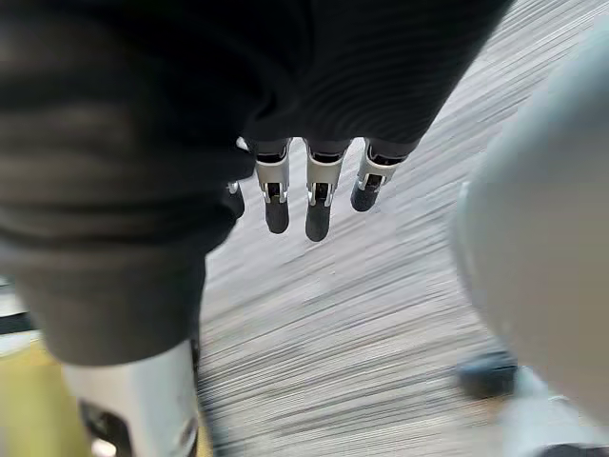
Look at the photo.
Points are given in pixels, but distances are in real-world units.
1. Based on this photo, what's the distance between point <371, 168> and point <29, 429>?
24.6 in
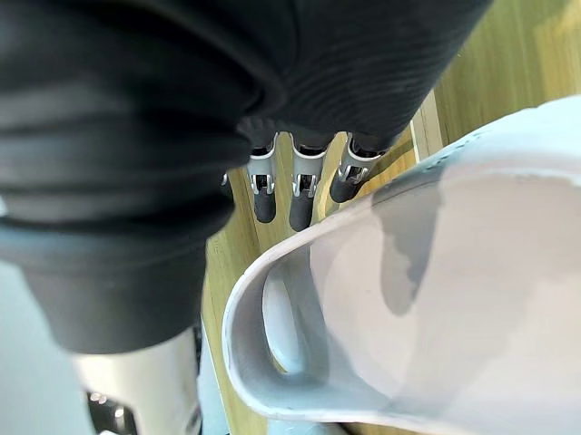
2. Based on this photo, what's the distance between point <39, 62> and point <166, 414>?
2.8 in
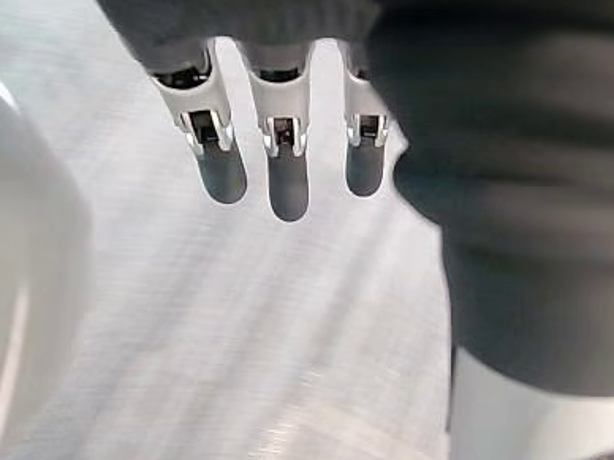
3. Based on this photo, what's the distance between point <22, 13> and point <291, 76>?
19.7 in
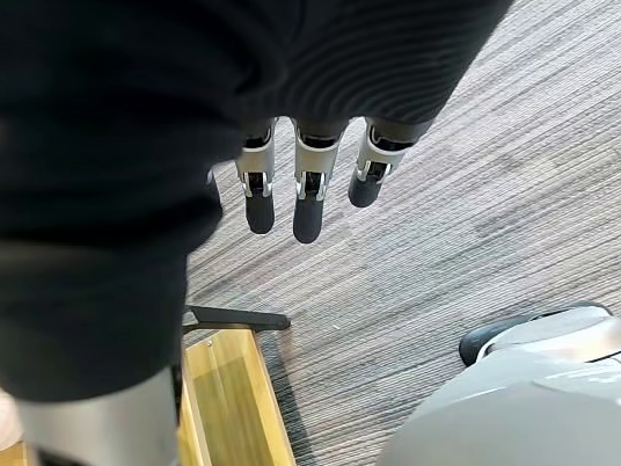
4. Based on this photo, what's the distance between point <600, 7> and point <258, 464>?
33.3 in
